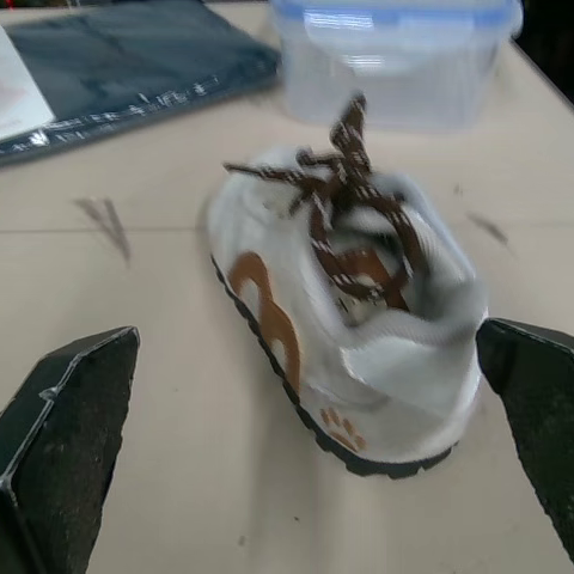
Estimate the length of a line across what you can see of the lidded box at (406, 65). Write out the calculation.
Actual size ~ 13.0 cm
Edge pixels: (282, 65), (493, 65)
Size in the image = 493 - 282 = 211 px
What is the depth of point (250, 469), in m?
0.146
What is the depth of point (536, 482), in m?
0.081
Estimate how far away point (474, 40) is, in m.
0.260
